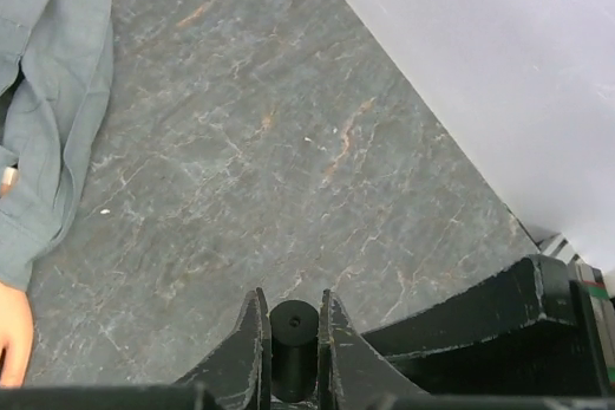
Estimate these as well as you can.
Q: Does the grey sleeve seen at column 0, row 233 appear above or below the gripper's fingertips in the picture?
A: Above.
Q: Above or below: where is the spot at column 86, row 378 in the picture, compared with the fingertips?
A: Below.
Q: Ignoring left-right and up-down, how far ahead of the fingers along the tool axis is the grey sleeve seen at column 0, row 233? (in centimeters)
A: ~17.1 cm.
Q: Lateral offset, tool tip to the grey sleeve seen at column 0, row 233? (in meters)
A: Left by 0.252 m.
